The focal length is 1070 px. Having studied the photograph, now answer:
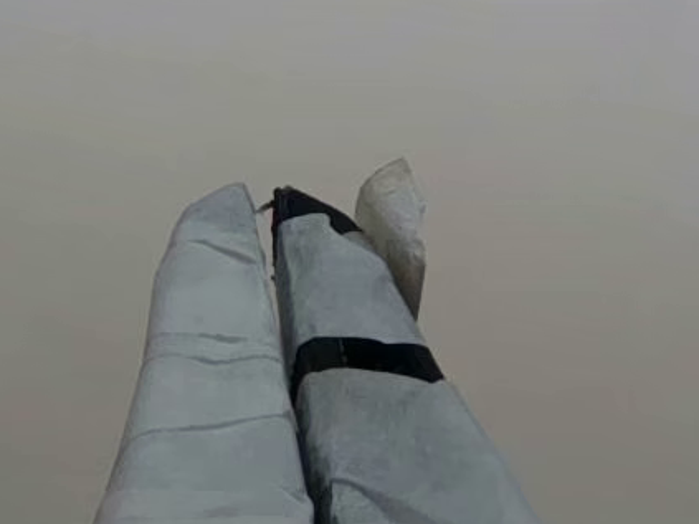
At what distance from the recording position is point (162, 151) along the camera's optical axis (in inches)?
13.57

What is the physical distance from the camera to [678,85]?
15.22 inches

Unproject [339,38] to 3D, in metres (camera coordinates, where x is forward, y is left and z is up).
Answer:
(0.385, 0.005, 0.080)

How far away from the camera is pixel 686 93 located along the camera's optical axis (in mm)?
383

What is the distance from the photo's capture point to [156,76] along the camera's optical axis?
365mm

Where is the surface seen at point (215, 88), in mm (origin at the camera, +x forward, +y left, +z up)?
(364, 47, 60)

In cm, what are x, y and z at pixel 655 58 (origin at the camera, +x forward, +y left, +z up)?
(39.3, -10.4, 7.1)

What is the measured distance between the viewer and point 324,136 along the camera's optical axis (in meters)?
0.356

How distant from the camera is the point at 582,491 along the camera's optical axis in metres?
0.288

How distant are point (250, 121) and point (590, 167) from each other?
111mm

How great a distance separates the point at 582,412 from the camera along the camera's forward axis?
0.993 feet

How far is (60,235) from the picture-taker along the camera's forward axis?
1.047ft

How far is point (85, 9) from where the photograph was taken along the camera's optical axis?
384mm
